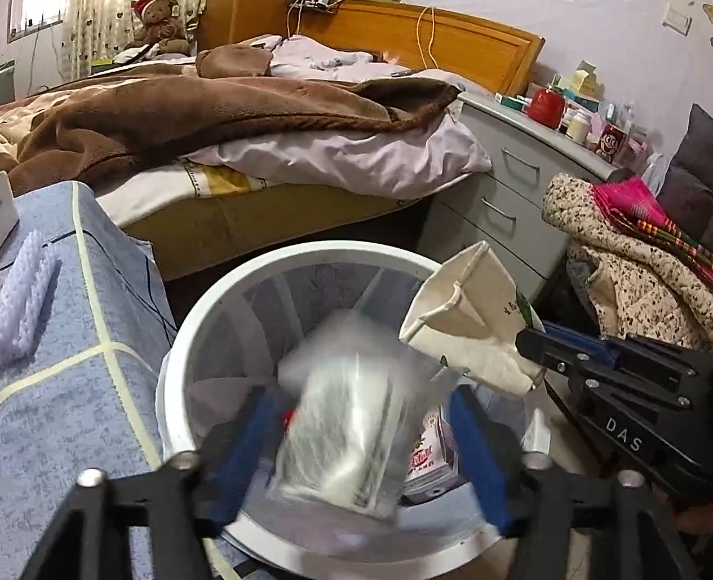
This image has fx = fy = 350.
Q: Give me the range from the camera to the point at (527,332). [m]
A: Around 0.183 m.
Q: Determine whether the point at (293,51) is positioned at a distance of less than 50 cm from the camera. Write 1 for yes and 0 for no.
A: 0
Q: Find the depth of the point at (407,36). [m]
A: Around 1.121 m.
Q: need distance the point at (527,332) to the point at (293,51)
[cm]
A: Around 158.8 cm.
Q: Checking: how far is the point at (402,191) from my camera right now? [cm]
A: Around 71.1 cm.
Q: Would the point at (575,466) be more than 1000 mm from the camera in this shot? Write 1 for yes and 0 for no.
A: 0
